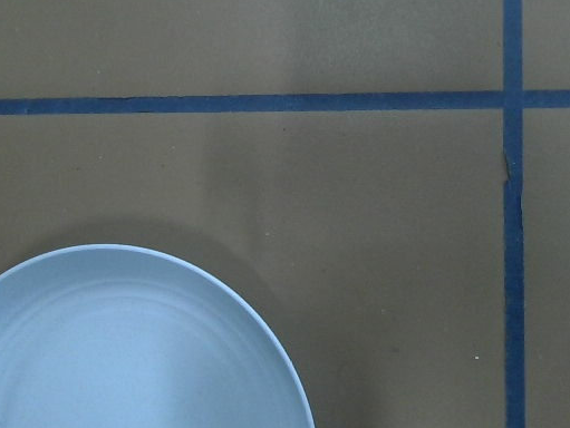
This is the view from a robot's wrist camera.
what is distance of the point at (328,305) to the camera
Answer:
Approx. 294 millimeters
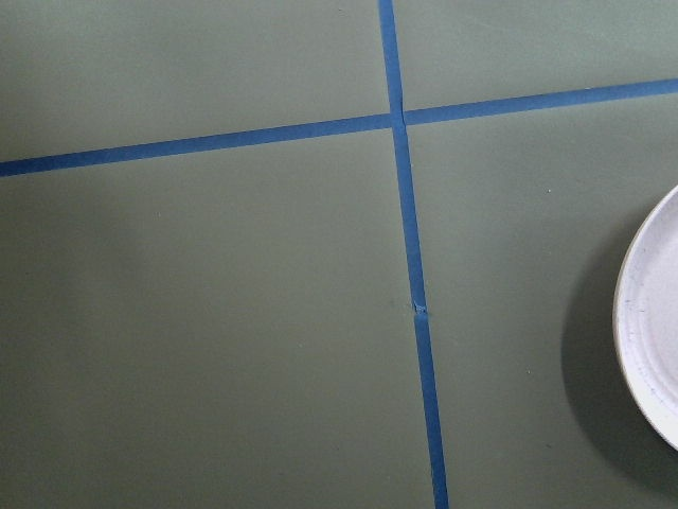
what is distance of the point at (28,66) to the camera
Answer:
Approx. 341 millimeters
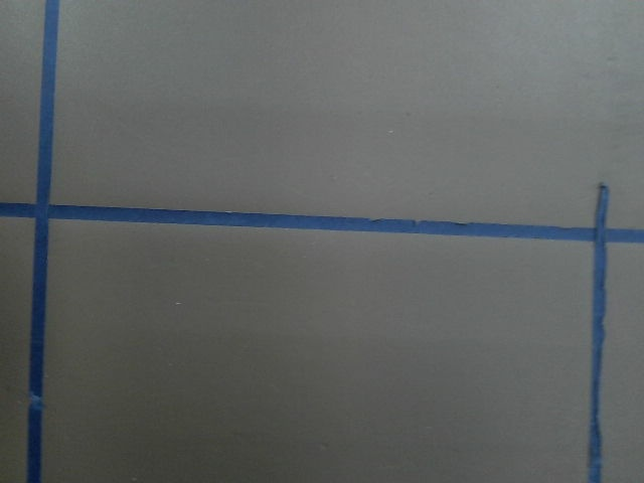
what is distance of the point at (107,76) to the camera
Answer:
Approx. 333 millimeters
